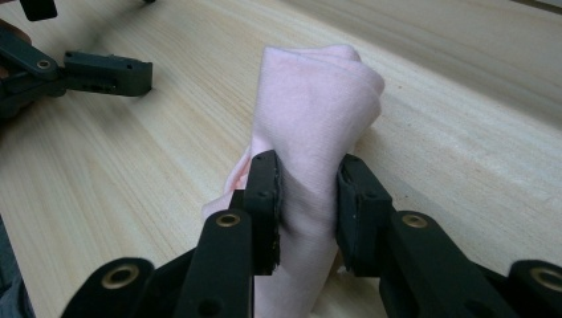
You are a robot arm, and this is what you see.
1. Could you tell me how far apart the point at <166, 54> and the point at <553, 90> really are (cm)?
Straight line: 19.3 centimetres.
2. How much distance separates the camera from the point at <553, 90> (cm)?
It's roughly 10.4 centimetres from the lens.
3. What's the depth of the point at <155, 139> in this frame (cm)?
Close to 16.1 centimetres.
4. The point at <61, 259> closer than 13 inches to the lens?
Yes
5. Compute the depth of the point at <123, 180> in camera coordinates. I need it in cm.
Around 15.9 centimetres.
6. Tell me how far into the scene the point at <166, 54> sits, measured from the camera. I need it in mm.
182 millimetres or so.
